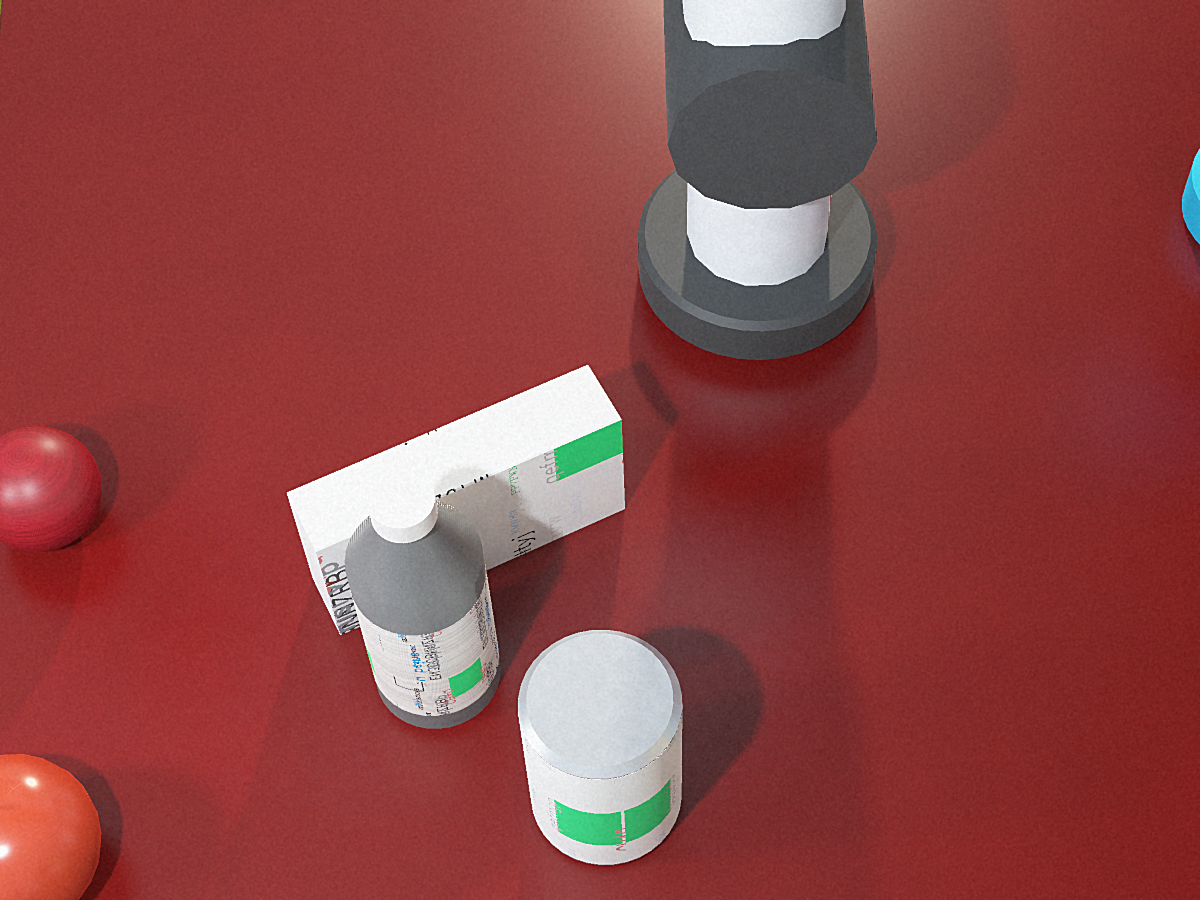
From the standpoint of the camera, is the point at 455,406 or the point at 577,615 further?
the point at 455,406

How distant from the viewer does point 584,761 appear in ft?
2.89

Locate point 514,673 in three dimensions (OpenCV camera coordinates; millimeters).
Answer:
(-44, 115, 1030)

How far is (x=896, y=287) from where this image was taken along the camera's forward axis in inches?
45.58

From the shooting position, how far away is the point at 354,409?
112.2 centimetres

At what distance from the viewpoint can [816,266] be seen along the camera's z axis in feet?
3.69

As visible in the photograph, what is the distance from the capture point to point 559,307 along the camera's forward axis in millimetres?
1157

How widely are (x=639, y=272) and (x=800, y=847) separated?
0.36m

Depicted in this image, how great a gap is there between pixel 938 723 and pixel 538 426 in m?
0.25

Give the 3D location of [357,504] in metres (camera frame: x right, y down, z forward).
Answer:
(-0.119, 0.027, 0.985)

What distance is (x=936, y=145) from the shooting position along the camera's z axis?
1216 millimetres

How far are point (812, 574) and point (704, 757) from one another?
0.393ft

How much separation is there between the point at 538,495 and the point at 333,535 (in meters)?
0.11

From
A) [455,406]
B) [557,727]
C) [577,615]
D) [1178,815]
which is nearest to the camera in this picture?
[557,727]

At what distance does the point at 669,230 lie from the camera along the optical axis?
1.14 metres

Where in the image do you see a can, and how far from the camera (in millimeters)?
[602,745], 886 millimeters

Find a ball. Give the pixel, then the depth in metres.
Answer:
[46,489], 1.030 metres

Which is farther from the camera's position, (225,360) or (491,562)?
(225,360)

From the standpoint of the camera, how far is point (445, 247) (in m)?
1.18
